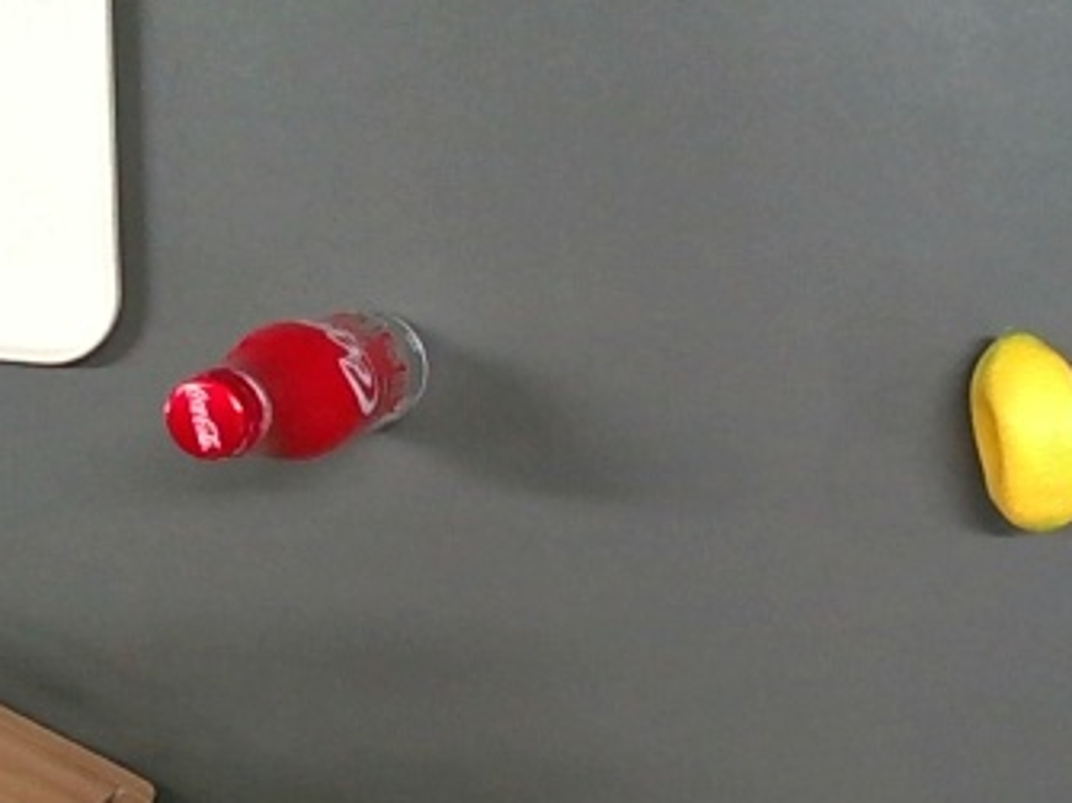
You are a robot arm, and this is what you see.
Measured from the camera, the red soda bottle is 0.424 m away.
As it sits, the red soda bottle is 0.180 m tall.
